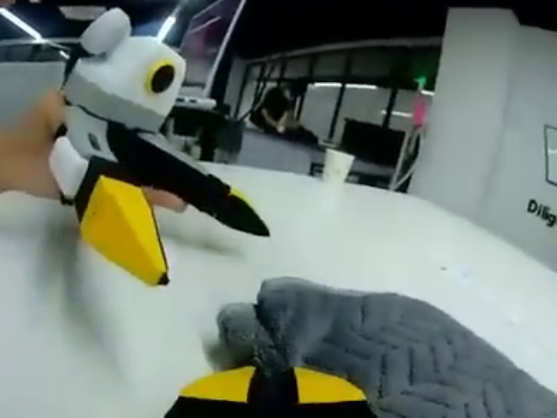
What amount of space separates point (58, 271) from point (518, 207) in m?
2.640

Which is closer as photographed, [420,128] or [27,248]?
[27,248]

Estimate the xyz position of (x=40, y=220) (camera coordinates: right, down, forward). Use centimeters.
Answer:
(-22.1, 0.6, 21.6)

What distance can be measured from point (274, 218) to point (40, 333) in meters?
0.297

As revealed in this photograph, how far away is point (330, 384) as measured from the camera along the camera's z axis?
0.089 m

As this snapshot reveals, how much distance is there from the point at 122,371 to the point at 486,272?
484mm

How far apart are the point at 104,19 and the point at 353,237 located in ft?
1.183

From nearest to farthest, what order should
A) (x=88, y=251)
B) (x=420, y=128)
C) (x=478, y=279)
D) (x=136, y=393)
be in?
(x=136, y=393), (x=88, y=251), (x=478, y=279), (x=420, y=128)

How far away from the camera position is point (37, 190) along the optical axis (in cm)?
17.1

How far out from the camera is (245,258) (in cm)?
25.5

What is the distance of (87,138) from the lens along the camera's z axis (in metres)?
0.133

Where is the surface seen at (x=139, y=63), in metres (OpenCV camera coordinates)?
(-0.091, -0.100, 0.170)

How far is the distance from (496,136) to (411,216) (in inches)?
80.85

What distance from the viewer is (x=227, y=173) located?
58.2 cm

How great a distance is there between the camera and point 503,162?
1.902 meters

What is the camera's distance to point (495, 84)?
1874mm

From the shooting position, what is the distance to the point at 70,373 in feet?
0.314

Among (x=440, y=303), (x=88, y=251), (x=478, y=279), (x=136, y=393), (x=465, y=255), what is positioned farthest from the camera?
(x=465, y=255)

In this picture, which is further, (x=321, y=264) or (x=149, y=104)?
(x=321, y=264)

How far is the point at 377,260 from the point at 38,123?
0.346 meters

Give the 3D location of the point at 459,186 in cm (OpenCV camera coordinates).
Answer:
(151.3, -21.3, 218.4)

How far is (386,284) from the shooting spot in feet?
0.884

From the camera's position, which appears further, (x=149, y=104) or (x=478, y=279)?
(x=478, y=279)
